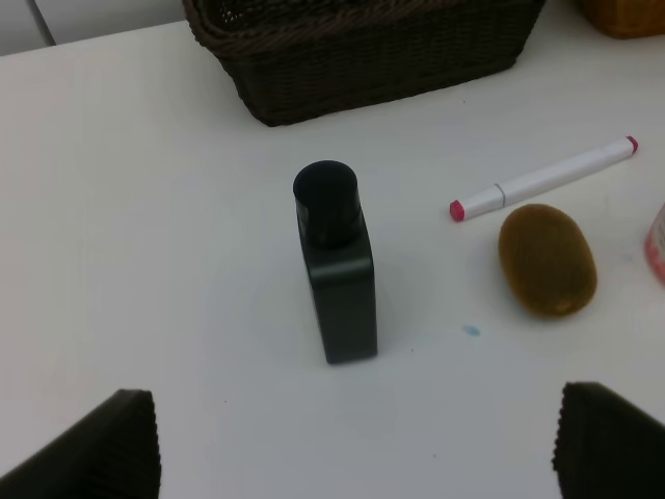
Query: Can you tell me the distance from the gripper's fingers to the kiwi at 546,258, in m?
Result: 0.301
Query: Lateral shift needed to align the end effector with the pump bottle at 335,270, in m? Positive means right.
Result: -0.004
Query: After a 0.24 m push forward along its pointing axis, is the end effector still shy of the pump bottle at 335,270?
Result: no
